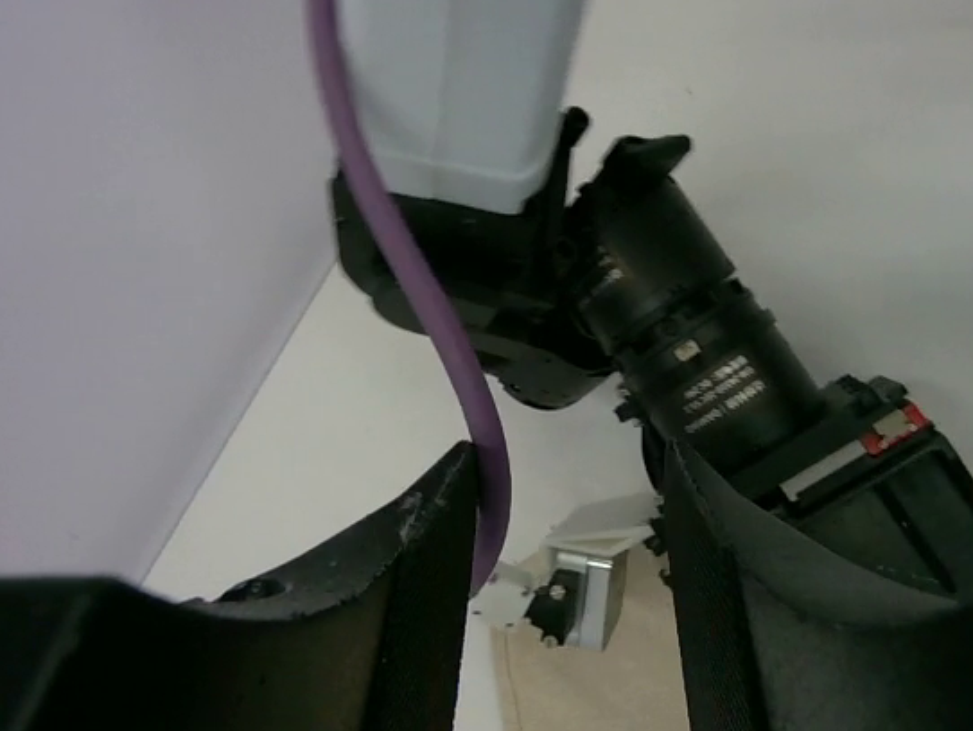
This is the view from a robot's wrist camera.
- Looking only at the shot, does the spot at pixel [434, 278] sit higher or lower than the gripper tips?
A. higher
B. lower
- A
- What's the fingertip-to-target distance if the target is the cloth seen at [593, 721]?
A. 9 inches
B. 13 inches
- A
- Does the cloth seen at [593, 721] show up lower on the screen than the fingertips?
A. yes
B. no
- A
